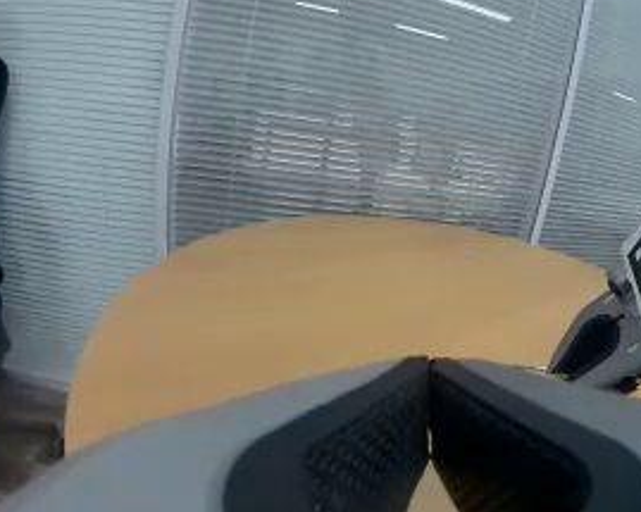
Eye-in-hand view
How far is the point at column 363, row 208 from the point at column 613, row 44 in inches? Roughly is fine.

39

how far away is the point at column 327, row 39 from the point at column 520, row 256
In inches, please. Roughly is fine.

28

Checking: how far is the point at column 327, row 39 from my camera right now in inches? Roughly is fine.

31

